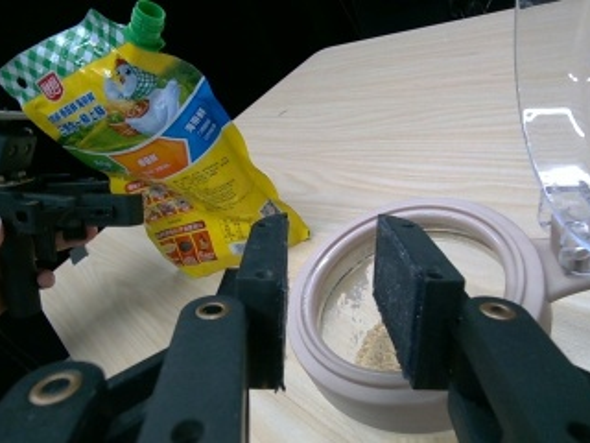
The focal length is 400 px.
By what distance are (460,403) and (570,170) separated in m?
0.069

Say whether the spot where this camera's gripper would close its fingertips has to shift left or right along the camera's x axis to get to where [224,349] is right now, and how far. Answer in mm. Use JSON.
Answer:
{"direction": "left", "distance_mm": 20}

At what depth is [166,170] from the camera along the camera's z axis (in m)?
0.277

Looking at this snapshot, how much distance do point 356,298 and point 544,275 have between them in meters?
0.076

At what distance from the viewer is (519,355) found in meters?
0.058

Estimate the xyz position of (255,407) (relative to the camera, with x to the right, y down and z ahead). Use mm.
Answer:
(-22, 105, 226)

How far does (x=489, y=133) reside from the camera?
319mm

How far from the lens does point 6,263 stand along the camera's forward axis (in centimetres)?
30.0

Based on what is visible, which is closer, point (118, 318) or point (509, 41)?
point (118, 318)

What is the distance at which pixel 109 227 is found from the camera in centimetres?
51.8

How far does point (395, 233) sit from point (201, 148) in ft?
0.645

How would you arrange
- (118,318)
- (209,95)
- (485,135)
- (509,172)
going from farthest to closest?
(118,318)
(485,135)
(509,172)
(209,95)

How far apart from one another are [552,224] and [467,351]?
62 millimetres

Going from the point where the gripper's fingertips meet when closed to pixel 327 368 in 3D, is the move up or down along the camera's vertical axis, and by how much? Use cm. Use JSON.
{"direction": "down", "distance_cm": 3.3}

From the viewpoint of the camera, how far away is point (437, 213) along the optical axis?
0.140 meters

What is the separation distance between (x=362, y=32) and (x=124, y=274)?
4.950 feet

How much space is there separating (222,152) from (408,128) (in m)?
0.197

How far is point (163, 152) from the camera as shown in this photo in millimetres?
266

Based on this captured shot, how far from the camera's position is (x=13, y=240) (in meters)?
0.295

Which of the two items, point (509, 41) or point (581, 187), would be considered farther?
point (509, 41)

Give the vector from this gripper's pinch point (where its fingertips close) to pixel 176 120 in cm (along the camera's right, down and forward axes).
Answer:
(-8.4, -7.2, 14.0)

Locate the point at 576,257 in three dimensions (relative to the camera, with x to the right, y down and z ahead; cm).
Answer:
(7.2, 0.9, 10.1)

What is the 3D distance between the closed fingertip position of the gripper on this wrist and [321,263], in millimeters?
38

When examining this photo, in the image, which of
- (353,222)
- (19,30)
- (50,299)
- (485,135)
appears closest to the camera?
(353,222)

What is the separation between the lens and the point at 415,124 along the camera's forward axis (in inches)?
14.92

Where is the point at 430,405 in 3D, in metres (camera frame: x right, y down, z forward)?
(0.028, 0.037, 0.081)

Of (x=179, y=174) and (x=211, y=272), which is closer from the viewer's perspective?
(x=179, y=174)
